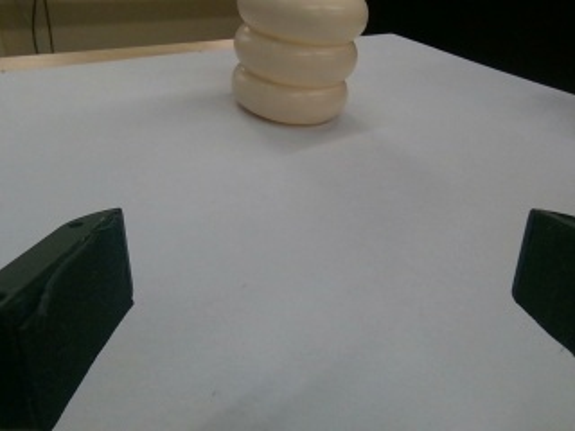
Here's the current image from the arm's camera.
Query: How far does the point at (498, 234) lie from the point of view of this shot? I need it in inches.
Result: Maybe 9.7 in.
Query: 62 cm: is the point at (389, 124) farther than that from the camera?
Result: no
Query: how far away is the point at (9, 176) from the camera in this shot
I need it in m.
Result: Maybe 0.217 m.
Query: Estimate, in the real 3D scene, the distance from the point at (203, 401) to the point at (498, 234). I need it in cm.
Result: Somewhere around 20.3 cm.
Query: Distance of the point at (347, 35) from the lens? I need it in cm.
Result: About 28.6 cm.
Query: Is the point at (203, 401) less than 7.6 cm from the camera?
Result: no
